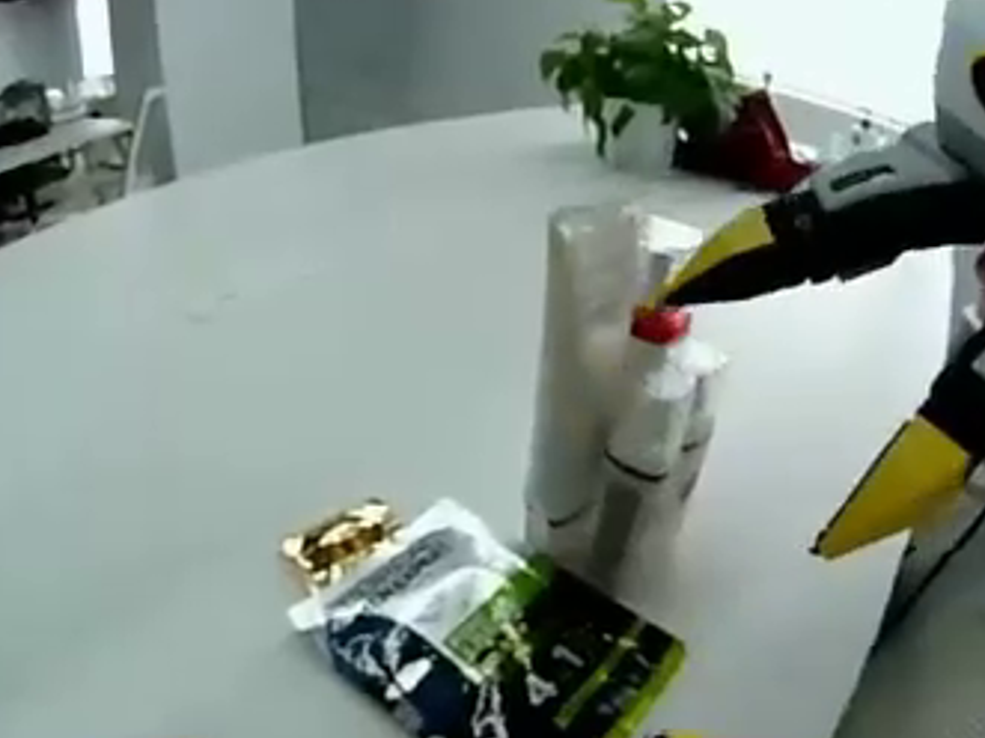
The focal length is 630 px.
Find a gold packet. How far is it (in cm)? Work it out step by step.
Position in the image: (352, 531)
Opposite edges: (298, 569), (385, 506)
Size in pixels = √((385 - 298)² + (569 - 506)²) = 107 px
Physical size ≈ 6.1 cm
Distance = focal length · physical size / size in pixels = 630 · 6.1 / 107 = 35.9 cm
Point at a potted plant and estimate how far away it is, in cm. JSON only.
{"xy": [650, 81], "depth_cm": 88.7}
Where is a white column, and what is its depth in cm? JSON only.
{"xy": [242, 55], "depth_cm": 242.5}
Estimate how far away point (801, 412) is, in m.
0.434
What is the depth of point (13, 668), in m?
0.267
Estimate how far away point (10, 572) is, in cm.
31.8
